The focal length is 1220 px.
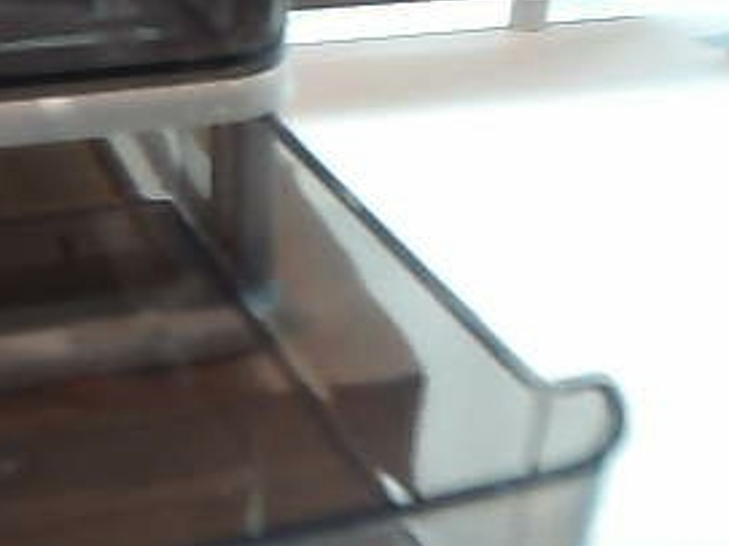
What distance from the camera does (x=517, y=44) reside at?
768mm

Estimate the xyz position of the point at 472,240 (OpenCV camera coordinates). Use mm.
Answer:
(44, -13, 516)

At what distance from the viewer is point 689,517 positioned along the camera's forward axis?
353mm

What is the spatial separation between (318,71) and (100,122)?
510 mm

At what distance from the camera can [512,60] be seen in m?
0.74

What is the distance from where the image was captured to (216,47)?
0.21m

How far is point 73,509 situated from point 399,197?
34.2 cm

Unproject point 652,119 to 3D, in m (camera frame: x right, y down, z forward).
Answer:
(0.147, -0.078, 0.653)

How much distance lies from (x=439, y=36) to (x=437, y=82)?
0.280ft

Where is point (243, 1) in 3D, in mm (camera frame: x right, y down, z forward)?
(-21, -46, 212)

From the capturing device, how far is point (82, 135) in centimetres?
20.5

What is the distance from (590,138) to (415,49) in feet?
0.54

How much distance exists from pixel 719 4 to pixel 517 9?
0.19 m

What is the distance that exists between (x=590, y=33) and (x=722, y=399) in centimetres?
42.4

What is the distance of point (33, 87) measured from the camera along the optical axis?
0.20m

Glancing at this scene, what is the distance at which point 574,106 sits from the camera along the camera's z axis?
667 mm

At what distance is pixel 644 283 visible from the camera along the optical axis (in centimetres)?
48.6

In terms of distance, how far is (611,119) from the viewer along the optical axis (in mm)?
651
